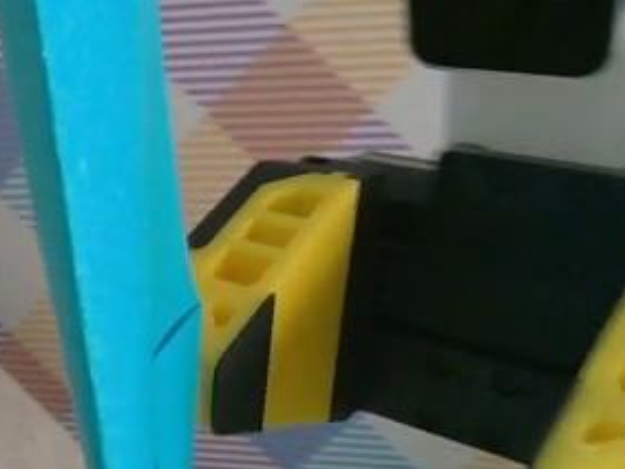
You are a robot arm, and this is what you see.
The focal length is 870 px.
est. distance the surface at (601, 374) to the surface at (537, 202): 2.5in
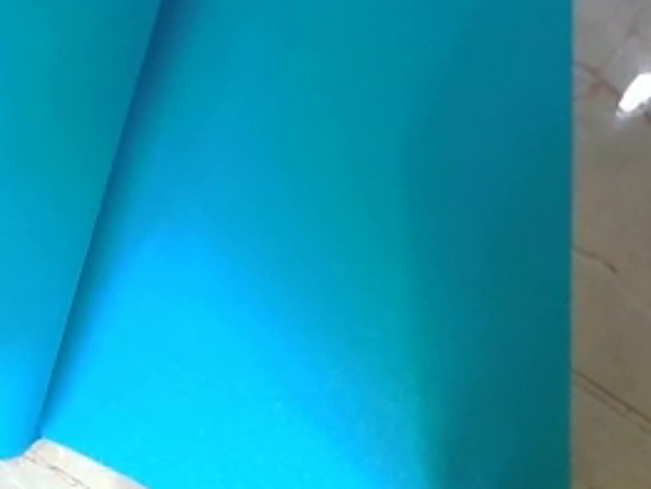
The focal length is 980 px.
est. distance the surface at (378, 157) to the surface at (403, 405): 1.0in
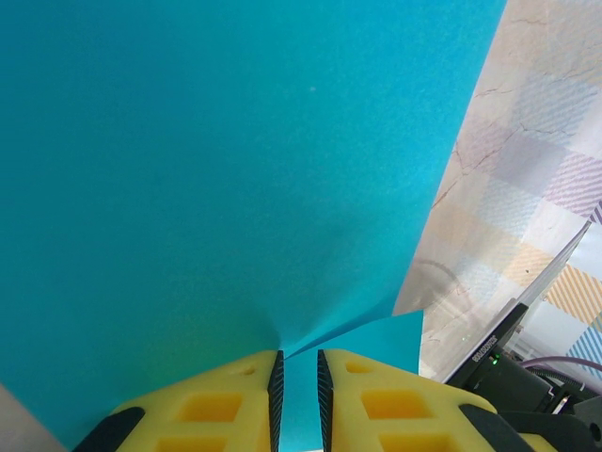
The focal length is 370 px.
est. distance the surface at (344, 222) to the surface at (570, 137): 6.9in
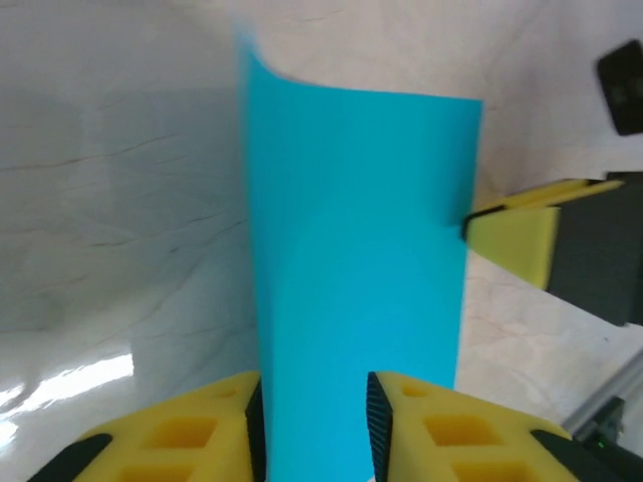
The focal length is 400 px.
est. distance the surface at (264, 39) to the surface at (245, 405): 4.2in
